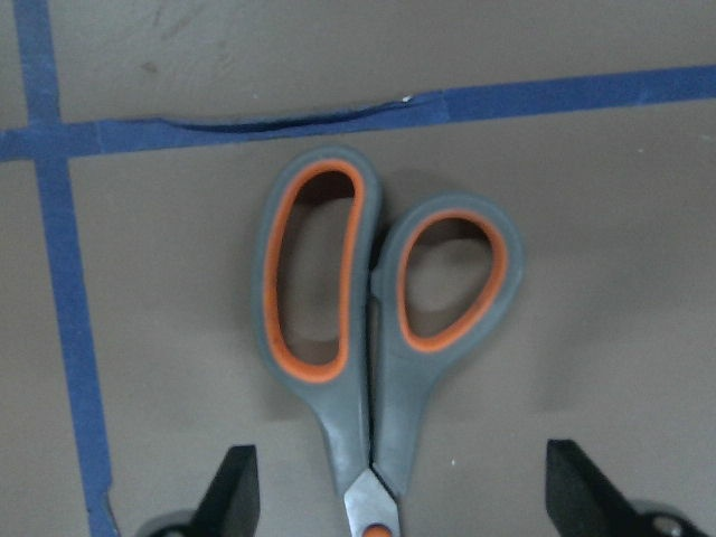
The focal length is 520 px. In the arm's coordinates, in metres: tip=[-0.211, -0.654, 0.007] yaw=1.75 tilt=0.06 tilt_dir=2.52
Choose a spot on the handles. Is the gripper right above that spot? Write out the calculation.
Handles: pixel (386, 347)
Where the gripper would land: (398, 457)
Offset right in the picture ≈ -0.004 m
Offset up in the picture ≈ 0.036 m
Picture right, in the arm's axes = (cos(yaw), sin(yaw)) = (cos(1.75), sin(1.75)) = (-0.178, 0.984)
Picture up, in the arm's axes = (-sin(yaw), cos(yaw)) = (-0.984, -0.178)
Move = offset right × picture right + offset up × picture up = -0.004 × (-0.178, 0.984) + 0.036 × (-0.984, -0.178) = (-0.035, -0.010) m
Target = tip + move = (-0.211, -0.654) + (-0.035, -0.010) = (-0.246, -0.664) m
Distance to move = √((-0.035)² + (-0.010)²) = 0.036 m
Lined up (within 0.02 m)? 0.036 ≥ 0.02, so no
